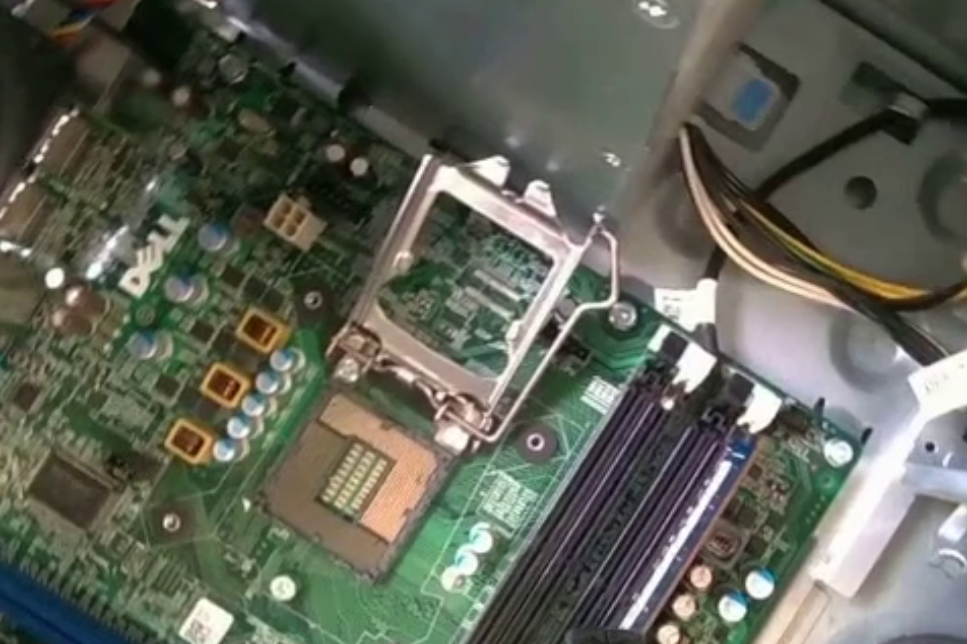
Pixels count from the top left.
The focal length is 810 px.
Can you estimate how wide the open processor socket at [372, 478] actually is (mm)?
Roughly 40 millimeters
What's the depth to the open processor socket at [372, 478] (mm)?
Roughly 229 millimeters
